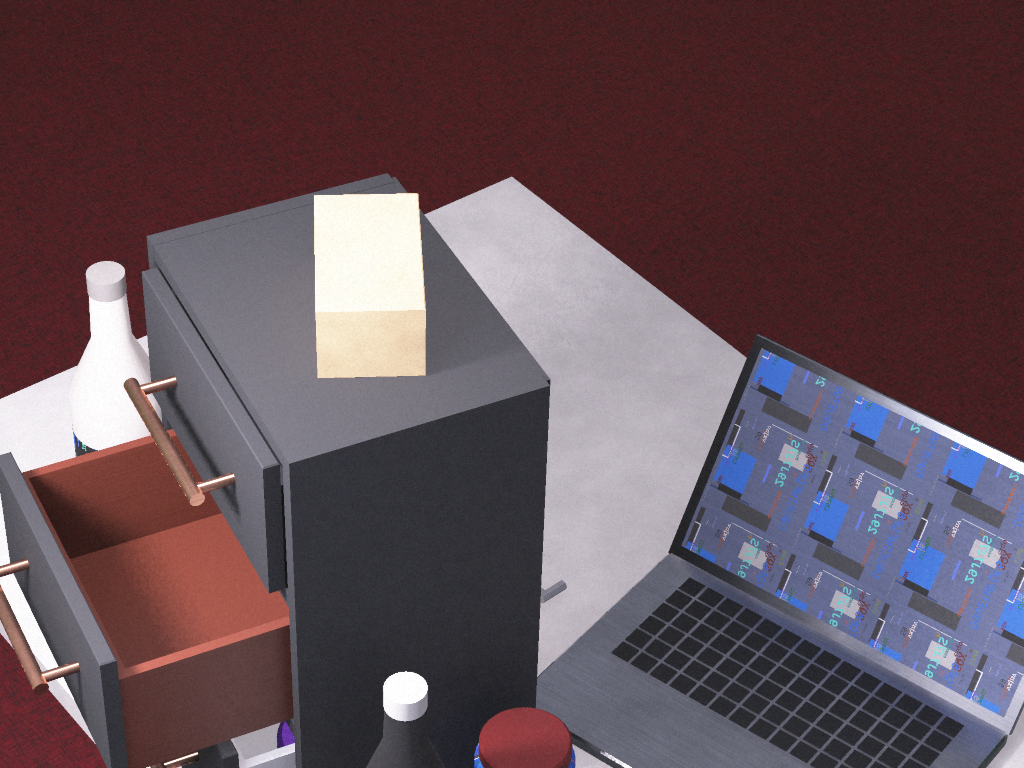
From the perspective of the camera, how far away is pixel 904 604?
2.065m

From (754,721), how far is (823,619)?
122 millimetres

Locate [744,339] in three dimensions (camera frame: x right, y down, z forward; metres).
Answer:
(0.317, -0.061, 3.504)

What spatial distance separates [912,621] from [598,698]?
0.260 metres

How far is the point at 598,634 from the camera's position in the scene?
209.4 cm

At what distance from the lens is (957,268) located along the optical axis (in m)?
3.637

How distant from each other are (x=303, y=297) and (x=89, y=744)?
49.92 inches

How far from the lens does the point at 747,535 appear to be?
2.133 m

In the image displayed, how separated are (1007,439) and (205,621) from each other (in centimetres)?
169.8

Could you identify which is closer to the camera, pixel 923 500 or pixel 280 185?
pixel 923 500

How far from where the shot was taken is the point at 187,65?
398.4 cm

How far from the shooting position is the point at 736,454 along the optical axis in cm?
213.8

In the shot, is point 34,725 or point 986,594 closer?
point 986,594

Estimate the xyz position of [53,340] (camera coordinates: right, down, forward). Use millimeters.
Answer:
(-618, -59, 3466)

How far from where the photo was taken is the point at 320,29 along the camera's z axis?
4071 mm

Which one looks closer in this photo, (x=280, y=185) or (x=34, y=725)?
(x=34, y=725)

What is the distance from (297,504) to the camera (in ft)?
5.519
